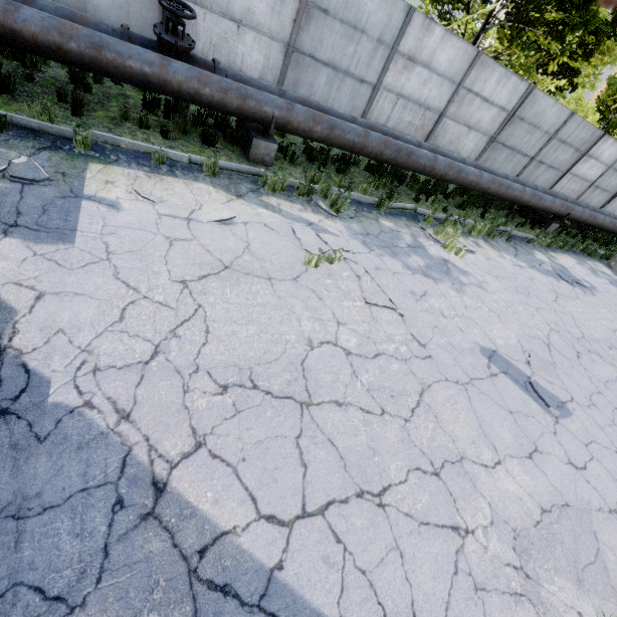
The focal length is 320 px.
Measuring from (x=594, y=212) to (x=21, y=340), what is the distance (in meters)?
18.7

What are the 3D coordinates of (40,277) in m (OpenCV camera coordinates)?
(-2.69, -0.30, 3.20)

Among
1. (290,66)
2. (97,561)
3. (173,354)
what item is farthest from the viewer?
(290,66)

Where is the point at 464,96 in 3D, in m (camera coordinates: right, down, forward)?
(5.24, -7.10, 10.96)

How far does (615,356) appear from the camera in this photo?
7.34m

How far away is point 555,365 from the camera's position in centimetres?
584

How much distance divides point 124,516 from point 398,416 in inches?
109

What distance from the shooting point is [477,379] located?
4.79 meters

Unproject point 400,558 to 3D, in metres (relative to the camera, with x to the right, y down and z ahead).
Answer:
(0.77, 2.09, 2.67)

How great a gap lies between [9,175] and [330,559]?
5490 millimetres

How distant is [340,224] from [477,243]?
4846 mm

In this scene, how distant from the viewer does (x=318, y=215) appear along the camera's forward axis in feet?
21.5

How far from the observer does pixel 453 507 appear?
318 centimetres

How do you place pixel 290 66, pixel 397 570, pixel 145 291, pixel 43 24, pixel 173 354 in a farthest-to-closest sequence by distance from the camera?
pixel 290 66
pixel 43 24
pixel 145 291
pixel 173 354
pixel 397 570

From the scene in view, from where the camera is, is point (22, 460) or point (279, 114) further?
point (279, 114)

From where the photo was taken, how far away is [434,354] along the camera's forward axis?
4.81 m

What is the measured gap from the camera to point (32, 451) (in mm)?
2234

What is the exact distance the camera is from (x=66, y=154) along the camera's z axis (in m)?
4.78

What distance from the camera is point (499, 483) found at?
3.60 m

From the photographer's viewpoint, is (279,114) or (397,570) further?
(279,114)

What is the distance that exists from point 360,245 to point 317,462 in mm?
4397

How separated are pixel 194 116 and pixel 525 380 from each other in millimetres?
8283
